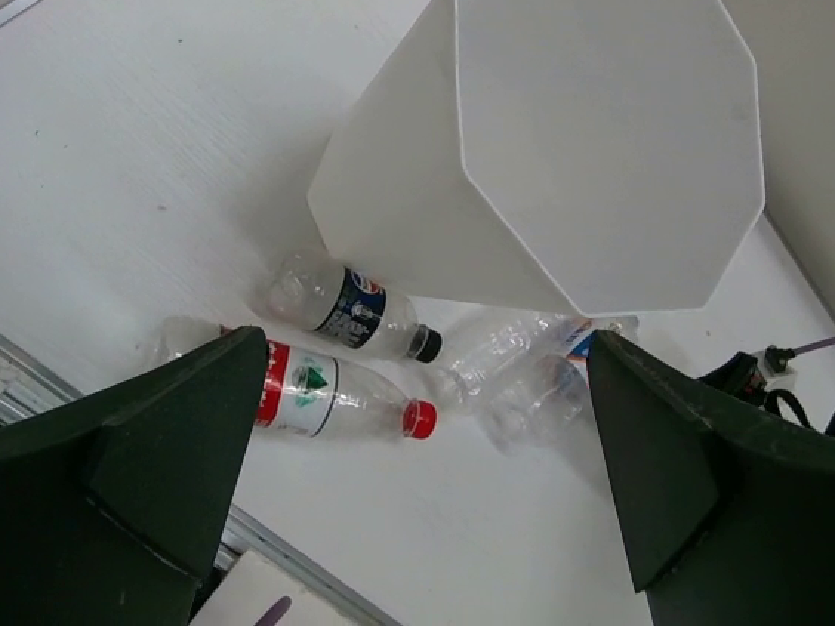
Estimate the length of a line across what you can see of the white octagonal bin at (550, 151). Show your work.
Real span ≈ 24.7 cm
Opposite edges: (350, 116), (757, 116)
Span in pixels = 757 − 350 = 407 px
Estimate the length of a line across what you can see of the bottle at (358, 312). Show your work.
Real span ≈ 5.3 cm
Opposite edges: (342, 343), (374, 283)
Span in pixels = √((374 − 342)² + (343 − 283)²) = 68 px
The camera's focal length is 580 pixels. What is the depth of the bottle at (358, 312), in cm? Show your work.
Depth = focal length × real span ÷ span in pixels = 580 × 5.3 ÷ 68 = 45.2 cm
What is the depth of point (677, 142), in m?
0.37
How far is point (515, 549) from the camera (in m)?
0.57
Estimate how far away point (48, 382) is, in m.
0.39
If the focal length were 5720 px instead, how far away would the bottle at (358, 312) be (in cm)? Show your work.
Depth = focal length × real span ÷ span in pixels = 5720 × 5.3 ÷ 68 = 445.8 cm
